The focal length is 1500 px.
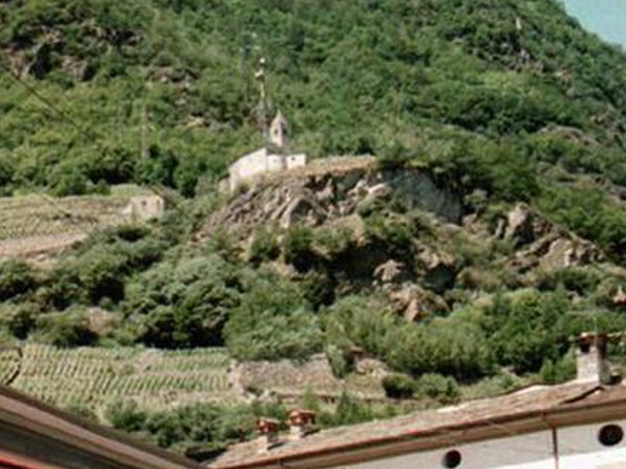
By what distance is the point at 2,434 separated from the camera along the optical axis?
4.49 m

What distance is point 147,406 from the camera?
74.5 m

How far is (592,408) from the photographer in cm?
3029

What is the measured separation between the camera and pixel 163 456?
19.8ft

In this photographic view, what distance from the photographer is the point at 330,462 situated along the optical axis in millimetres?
34614

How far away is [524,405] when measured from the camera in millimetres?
32276
